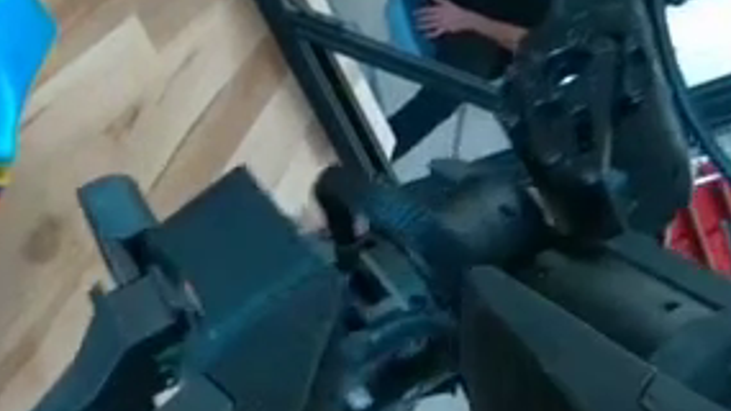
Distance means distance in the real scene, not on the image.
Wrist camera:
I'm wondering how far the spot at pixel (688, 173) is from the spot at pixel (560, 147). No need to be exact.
7 centimeters.

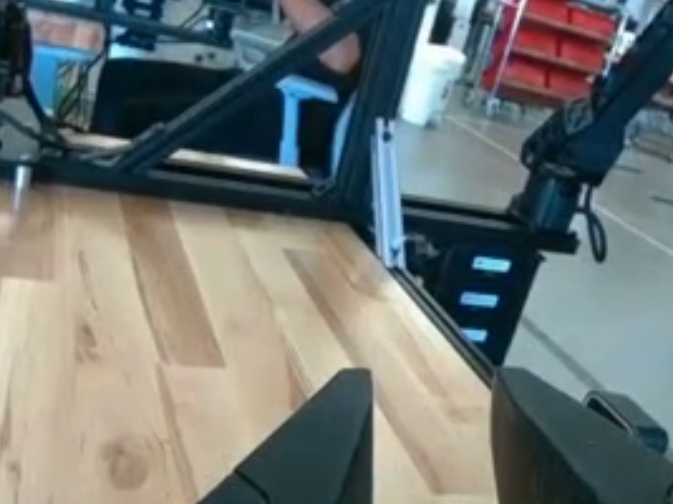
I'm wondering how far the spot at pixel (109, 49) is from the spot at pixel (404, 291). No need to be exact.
132 centimeters.

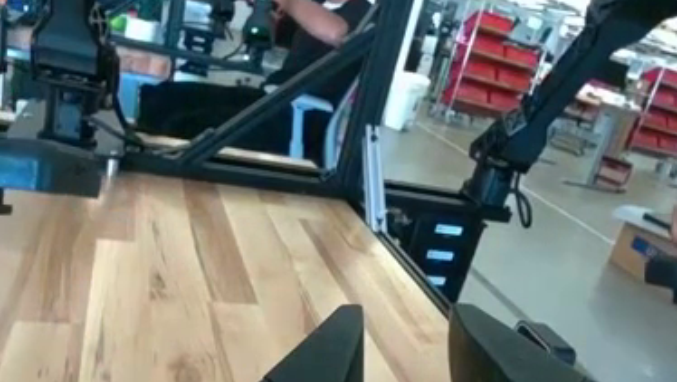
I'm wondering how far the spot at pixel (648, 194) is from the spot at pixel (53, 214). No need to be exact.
482 centimeters.

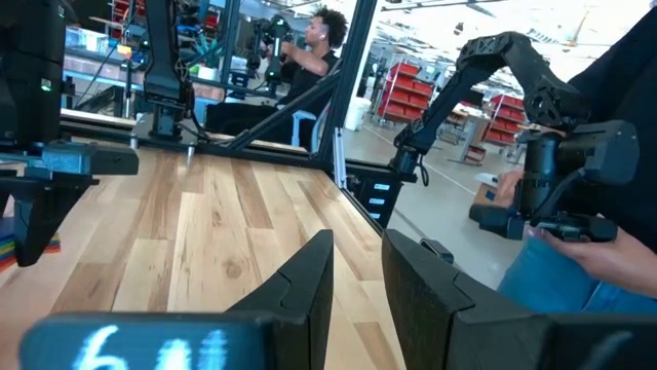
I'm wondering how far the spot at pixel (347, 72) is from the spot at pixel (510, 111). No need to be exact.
455 centimeters.

